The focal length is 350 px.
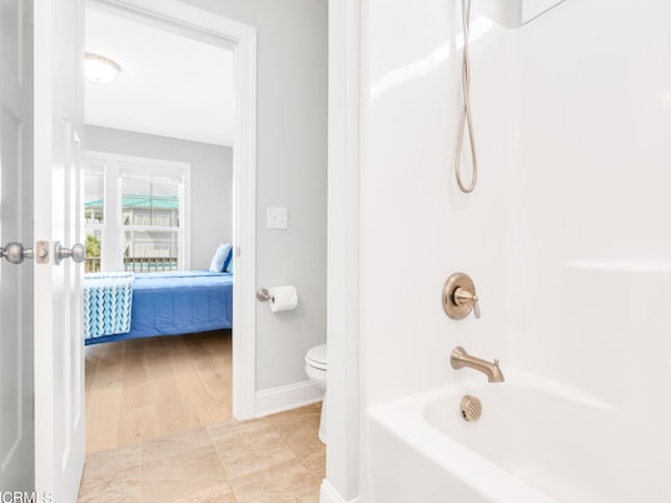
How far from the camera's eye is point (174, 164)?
5.20 metres

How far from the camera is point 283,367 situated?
1.98 m

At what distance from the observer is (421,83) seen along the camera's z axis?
43.8 inches

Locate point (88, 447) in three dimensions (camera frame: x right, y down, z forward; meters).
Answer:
(-1.12, 0.89, 1.60)

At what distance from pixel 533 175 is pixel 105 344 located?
3.61 meters

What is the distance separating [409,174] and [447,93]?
0.33 metres

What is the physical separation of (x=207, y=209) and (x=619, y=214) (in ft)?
17.3

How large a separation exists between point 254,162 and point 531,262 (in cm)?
139

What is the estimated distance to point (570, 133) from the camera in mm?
1209

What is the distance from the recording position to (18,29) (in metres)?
1.11

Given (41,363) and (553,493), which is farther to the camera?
(553,493)

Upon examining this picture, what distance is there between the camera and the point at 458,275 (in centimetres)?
120

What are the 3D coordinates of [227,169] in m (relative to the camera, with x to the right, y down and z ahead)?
(-1.69, -1.28, 5.55)

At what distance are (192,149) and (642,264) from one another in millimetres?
5465

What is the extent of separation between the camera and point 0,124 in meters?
0.94

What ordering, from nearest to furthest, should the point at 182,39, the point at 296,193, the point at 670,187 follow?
the point at 670,187, the point at 296,193, the point at 182,39

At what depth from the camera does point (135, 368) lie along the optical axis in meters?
2.64

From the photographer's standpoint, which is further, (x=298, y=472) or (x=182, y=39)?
(x=182, y=39)

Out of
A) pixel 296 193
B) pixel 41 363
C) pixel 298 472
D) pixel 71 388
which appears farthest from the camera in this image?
pixel 296 193

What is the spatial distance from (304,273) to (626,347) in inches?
58.0

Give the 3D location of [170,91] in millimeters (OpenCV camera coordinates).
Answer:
(-1670, -1619, 3620)

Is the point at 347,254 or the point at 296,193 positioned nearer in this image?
the point at 347,254

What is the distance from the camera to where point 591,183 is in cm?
115
